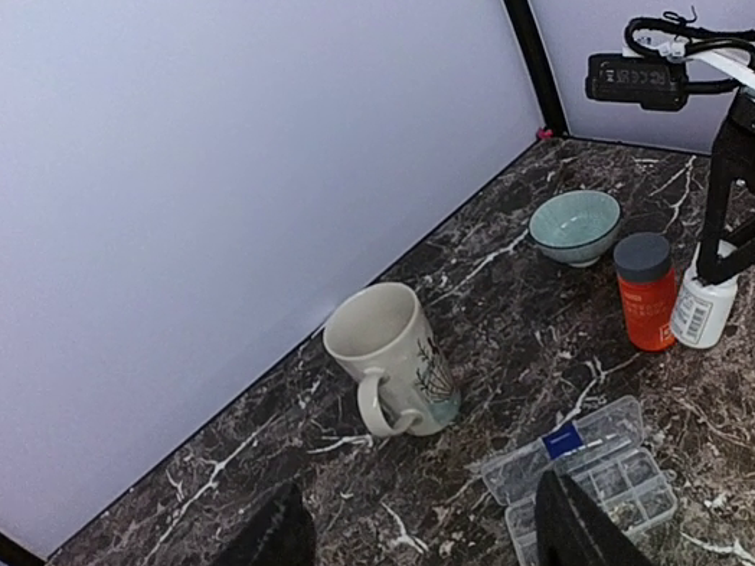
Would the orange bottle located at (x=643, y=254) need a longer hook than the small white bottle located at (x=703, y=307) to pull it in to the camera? yes
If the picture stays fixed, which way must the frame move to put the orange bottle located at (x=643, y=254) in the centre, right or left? right
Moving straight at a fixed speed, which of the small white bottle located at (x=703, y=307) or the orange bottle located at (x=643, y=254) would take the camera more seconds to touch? the orange bottle
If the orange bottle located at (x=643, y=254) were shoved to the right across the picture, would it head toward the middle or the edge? the edge
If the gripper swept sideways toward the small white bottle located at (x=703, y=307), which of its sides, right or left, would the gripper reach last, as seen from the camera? right
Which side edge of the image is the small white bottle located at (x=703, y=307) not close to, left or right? left
